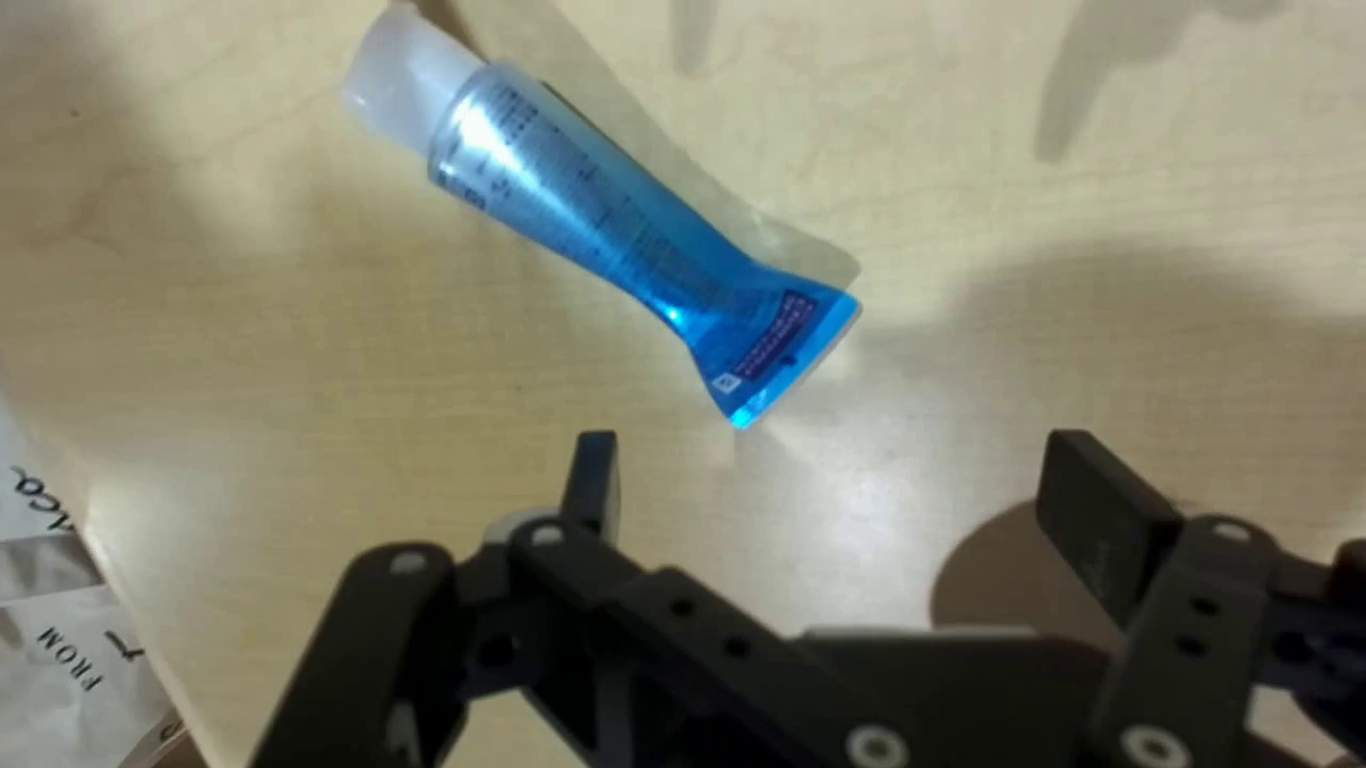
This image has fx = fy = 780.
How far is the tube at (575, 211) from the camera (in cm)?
21.3
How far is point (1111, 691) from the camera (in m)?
0.076
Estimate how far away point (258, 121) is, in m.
0.258
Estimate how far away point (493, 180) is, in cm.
20.6
